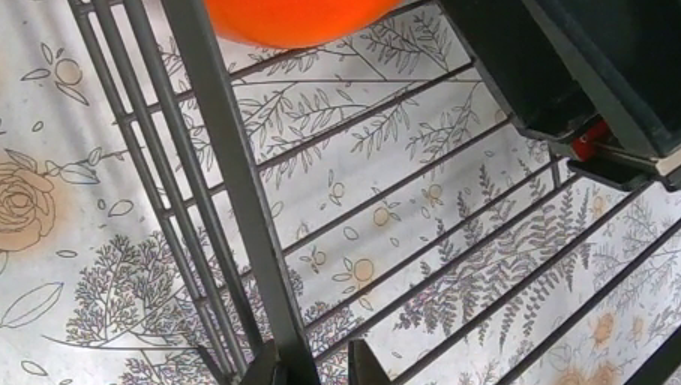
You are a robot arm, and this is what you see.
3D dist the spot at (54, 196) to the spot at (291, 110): 9 cm
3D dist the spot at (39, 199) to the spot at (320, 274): 11 cm
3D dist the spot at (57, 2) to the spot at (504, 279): 24 cm
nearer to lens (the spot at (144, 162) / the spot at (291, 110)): the spot at (144, 162)
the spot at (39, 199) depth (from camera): 19 cm
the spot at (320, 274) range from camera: 26 cm
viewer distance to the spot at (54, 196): 20 cm
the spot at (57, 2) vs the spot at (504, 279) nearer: the spot at (57, 2)
